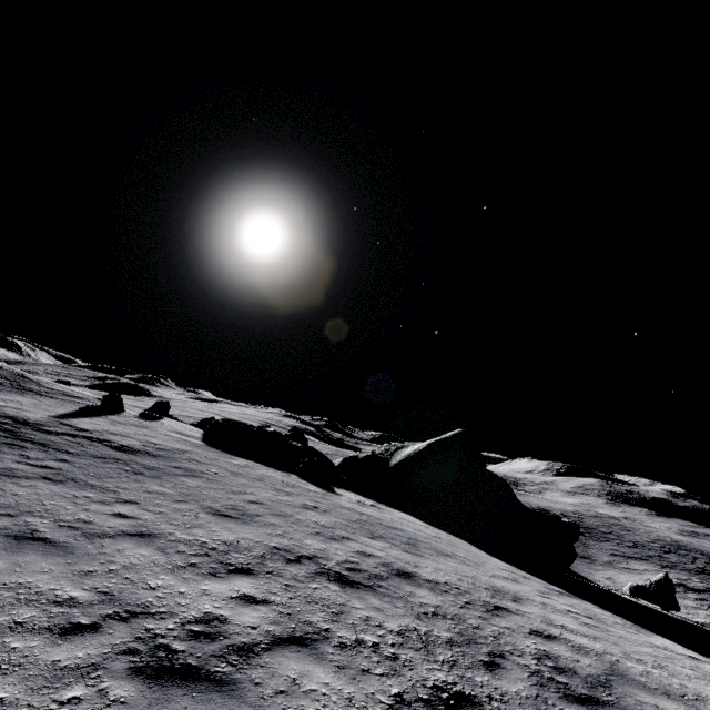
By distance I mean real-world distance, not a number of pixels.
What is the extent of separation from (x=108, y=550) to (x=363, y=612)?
4.64m

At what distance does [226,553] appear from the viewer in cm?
730

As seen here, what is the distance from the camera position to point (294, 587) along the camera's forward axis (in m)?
6.60

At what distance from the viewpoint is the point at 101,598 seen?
4934 mm

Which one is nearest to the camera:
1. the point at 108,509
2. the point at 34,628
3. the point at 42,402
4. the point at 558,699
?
the point at 34,628

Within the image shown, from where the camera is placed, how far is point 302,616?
569cm

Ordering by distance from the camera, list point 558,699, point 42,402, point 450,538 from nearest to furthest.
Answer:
point 558,699
point 450,538
point 42,402

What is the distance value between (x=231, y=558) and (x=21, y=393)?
2364 cm

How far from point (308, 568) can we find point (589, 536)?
57658 mm

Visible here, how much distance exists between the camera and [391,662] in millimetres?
5043

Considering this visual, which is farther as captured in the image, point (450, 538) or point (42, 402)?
point (42, 402)

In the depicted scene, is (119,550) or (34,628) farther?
(119,550)

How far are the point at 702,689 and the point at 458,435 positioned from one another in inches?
746

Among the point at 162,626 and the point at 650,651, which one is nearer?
the point at 162,626

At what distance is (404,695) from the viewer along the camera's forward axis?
446 cm

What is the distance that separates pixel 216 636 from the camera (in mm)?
4711

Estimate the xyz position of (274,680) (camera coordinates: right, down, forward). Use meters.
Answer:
(-0.95, 3.83, 4.18)

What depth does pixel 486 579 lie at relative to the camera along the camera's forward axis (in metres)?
10.4

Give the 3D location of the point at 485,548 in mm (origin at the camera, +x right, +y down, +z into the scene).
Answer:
(5927, 8802, 16141)

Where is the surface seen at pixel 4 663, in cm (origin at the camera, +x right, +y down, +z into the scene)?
(-353, 312, 358)

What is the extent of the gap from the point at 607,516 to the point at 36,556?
287ft

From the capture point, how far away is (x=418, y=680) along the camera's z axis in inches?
189

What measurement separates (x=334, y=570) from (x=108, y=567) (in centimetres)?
428
